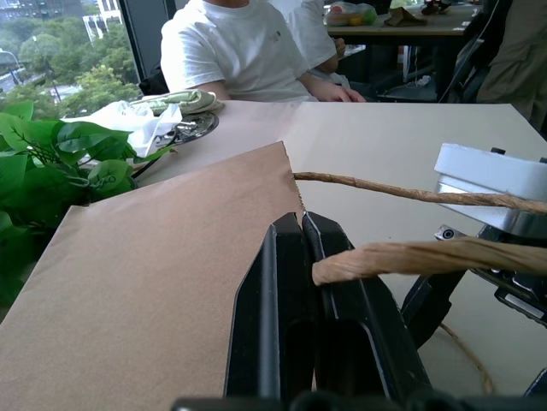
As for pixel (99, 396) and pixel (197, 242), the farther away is pixel (197, 242).
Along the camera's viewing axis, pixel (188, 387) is 0.108 m out.
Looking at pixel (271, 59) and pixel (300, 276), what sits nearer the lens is pixel (300, 276).
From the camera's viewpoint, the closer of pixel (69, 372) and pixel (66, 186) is pixel (69, 372).
